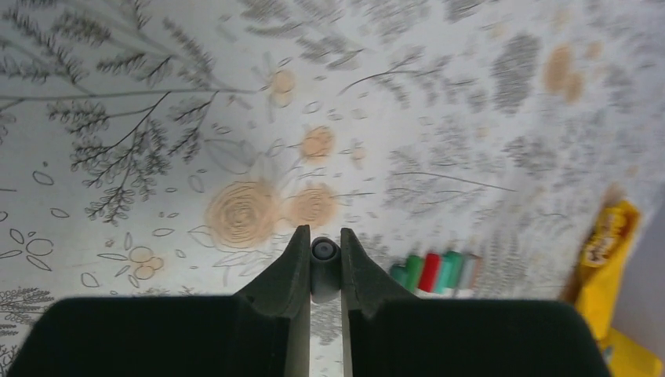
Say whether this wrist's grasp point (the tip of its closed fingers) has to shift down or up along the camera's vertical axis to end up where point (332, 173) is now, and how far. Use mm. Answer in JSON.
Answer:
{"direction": "up", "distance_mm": 29}

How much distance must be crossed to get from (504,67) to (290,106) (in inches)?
6.95

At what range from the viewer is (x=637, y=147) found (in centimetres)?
44.5

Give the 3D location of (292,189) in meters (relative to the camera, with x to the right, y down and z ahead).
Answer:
(-0.023, -0.001, 0.189)

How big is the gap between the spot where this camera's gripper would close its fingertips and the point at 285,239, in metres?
0.056

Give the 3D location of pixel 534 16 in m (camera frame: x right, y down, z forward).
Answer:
(0.150, -0.131, 0.249)

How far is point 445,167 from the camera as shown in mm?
251

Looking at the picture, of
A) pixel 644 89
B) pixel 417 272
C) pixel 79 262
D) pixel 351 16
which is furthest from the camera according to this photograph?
pixel 644 89

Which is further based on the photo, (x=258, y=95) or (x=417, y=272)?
(x=417, y=272)

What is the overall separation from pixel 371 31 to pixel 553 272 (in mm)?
411

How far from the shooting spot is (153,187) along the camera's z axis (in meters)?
0.151

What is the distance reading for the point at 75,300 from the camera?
0.112ft

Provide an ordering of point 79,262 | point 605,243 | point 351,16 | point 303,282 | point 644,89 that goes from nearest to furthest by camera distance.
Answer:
1. point 303,282
2. point 79,262
3. point 351,16
4. point 644,89
5. point 605,243

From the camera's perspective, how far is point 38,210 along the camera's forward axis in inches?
5.18

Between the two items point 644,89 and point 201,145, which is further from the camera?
point 644,89

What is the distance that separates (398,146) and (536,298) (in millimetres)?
347

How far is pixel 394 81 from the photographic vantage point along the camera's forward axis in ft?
0.662

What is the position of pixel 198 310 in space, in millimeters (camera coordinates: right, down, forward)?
(-14, 12, 33)

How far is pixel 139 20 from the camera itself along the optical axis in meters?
0.129

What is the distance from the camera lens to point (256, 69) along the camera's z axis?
15.8 cm

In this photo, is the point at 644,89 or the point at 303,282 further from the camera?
the point at 644,89

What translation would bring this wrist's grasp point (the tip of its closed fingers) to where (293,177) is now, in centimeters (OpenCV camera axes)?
(-2.0, -2.7, 3.8)

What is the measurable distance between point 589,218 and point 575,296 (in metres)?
0.146

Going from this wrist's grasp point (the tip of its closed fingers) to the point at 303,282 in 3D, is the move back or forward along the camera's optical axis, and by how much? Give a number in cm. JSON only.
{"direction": "back", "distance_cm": 6.0}

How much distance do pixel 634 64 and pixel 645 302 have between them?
1.603 ft

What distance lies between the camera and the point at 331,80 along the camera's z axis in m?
0.180

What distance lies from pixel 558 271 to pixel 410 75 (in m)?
0.387
